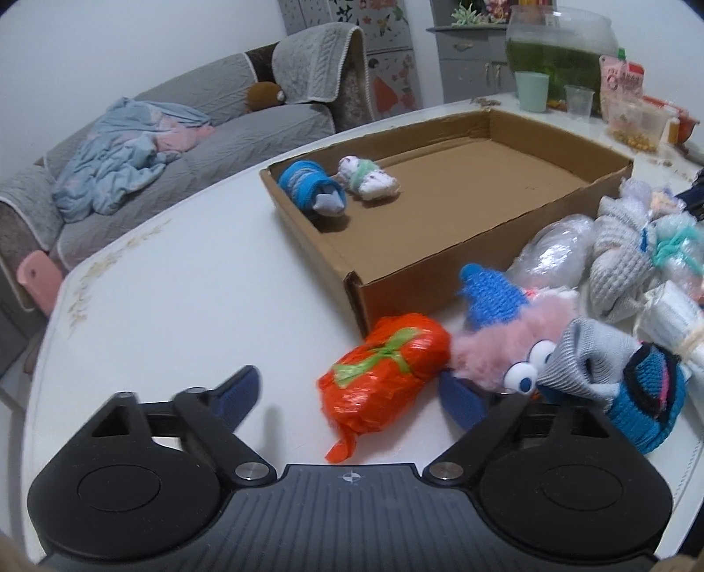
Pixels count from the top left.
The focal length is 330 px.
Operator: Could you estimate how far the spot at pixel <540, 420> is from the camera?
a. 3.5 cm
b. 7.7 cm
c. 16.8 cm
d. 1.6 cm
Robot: b. 7.7 cm
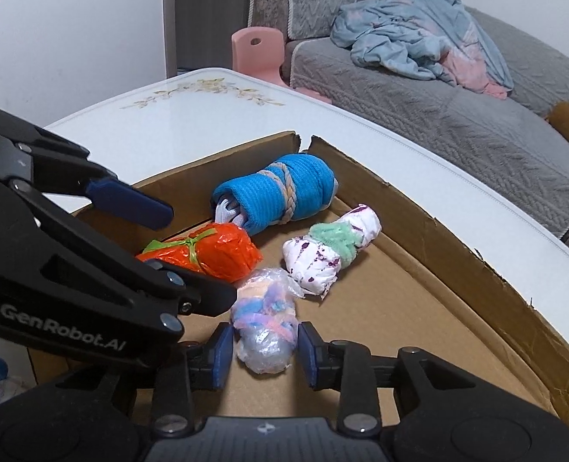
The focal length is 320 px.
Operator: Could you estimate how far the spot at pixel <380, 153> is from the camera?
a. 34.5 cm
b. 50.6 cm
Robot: a. 34.5 cm
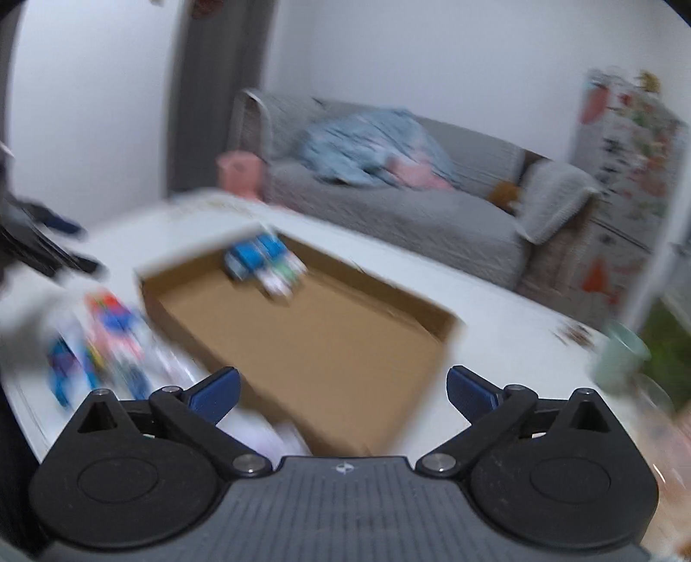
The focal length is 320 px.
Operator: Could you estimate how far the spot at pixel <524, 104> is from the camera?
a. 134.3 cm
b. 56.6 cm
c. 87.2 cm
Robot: a. 134.3 cm
